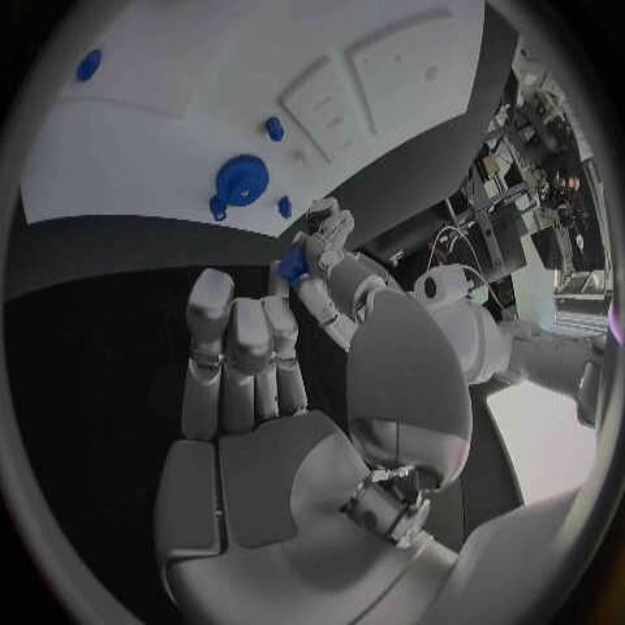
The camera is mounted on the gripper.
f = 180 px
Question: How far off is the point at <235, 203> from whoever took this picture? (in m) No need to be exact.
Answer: 0.18

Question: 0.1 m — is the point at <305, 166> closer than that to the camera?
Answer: no

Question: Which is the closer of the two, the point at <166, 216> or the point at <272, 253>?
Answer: point at <166, 216>

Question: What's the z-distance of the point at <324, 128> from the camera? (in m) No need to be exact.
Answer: 0.14

